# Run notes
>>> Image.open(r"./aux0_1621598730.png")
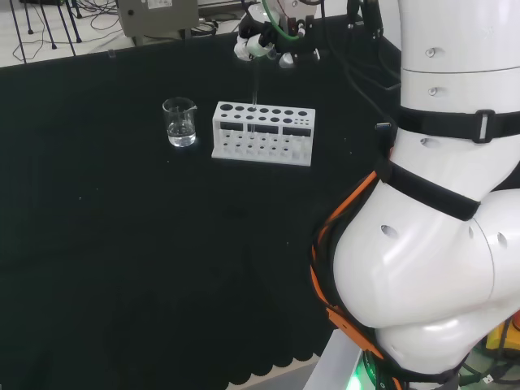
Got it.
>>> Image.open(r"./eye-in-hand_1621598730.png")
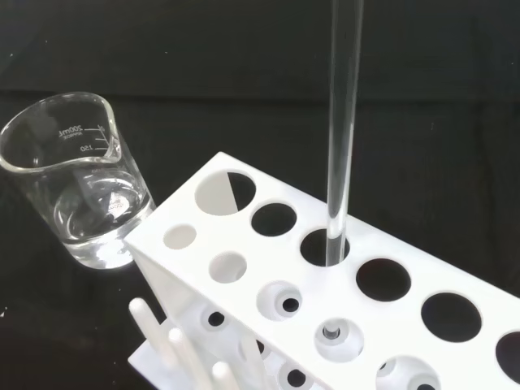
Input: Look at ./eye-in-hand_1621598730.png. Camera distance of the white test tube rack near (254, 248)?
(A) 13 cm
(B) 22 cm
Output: (B)
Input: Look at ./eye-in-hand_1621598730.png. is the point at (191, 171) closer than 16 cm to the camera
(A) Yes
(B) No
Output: (B)
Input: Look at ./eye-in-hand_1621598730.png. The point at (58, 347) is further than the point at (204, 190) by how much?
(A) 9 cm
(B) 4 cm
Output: (B)
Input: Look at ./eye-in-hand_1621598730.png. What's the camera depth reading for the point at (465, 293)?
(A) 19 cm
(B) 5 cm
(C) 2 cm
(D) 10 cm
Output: (A)
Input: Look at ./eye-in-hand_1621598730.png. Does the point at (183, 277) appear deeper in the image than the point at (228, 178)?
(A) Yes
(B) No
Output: (B)
